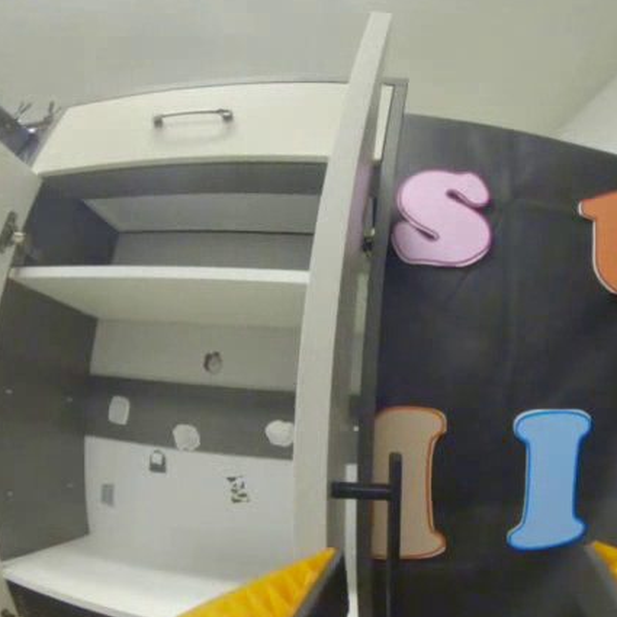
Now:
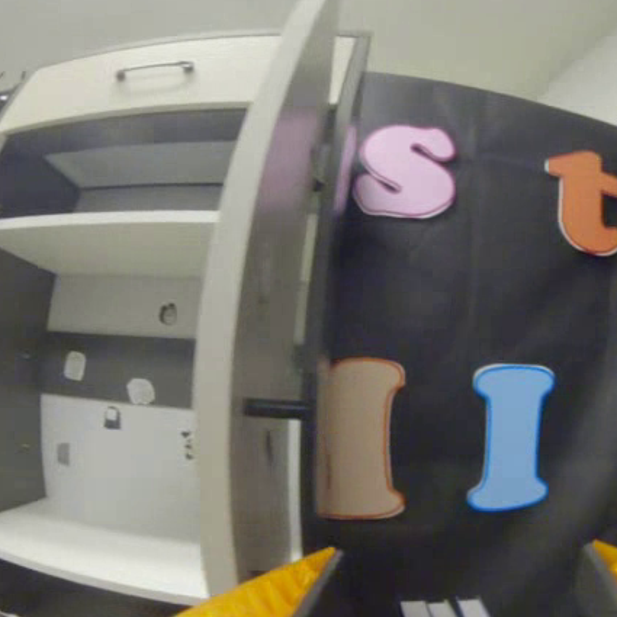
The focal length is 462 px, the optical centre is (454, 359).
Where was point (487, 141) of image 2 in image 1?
[520, 184]
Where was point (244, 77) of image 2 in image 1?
[284, 128]
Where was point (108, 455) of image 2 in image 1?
[153, 496]
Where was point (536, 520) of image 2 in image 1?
[573, 557]
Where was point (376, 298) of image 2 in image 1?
[418, 347]
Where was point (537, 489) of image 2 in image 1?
[575, 528]
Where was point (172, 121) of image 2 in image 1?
[212, 171]
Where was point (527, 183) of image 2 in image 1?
[561, 227]
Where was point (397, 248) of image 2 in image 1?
[436, 297]
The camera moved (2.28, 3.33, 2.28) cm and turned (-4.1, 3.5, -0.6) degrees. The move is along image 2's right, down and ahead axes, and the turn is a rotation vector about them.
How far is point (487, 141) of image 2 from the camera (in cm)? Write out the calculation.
In image 1: (520, 184)
Lens distortion: too large to triangulate
Estimated depth ≈ 90.2 cm
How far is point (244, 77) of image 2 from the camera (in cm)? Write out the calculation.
In image 1: (284, 128)
Lens distortion: too large to triangulate
Estimated depth ≈ 43.3 cm
